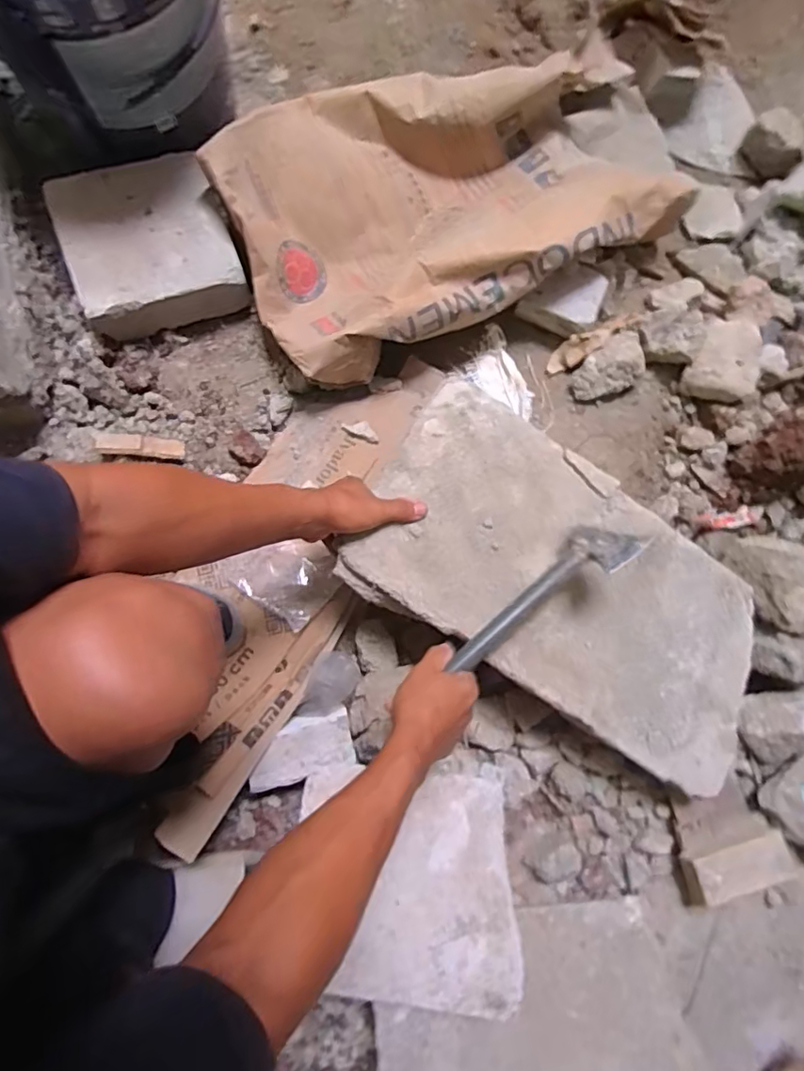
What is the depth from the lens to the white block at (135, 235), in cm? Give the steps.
Opposite edges: (120, 165), (174, 329)
Real size parallel to the image plane ≈ 23.0 cm
Apparent size = √((174 − 120)² + (329 − 165)²) = 173 px
Focal length ≈ 570 px
Distance from the camera = focal length × real size ÷ apparent size = 570 × 23.0 ÷ 173 = 75.8 cm
